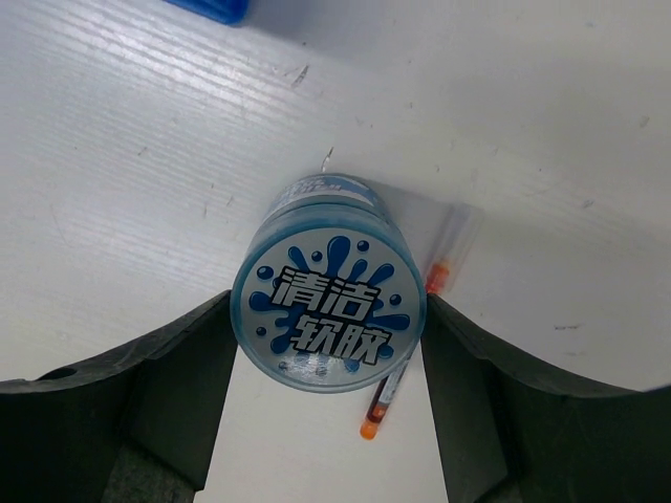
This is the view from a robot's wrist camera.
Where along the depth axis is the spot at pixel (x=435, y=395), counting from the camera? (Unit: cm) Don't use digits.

Twelve centimetres.

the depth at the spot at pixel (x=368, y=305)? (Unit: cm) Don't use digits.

Thirteen centimetres.

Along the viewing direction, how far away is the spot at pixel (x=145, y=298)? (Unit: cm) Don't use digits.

Twenty-two centimetres.

